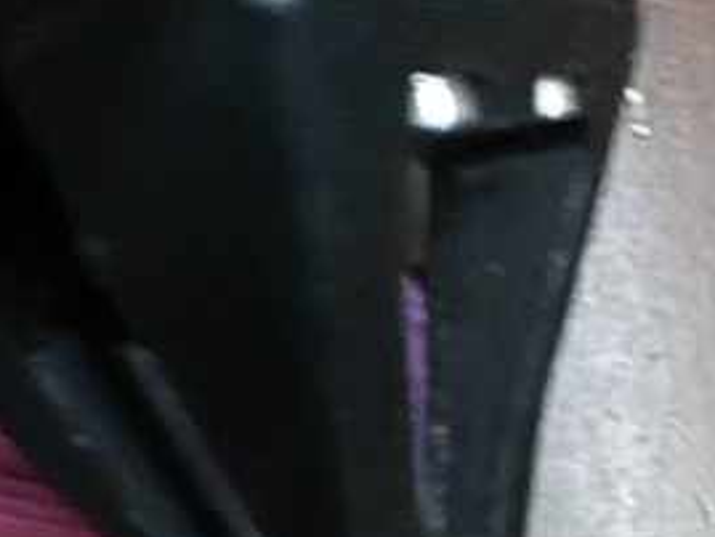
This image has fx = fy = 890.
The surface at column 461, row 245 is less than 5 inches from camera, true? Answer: Yes.
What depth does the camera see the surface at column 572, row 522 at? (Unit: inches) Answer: 4.4
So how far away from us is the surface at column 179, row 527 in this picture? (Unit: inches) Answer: 2.9
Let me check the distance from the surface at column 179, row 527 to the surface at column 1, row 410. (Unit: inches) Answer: 0.7
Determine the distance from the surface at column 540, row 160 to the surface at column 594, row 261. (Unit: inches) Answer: 1.9
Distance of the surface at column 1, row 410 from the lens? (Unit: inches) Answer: 2.8
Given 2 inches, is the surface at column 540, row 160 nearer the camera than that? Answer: No.
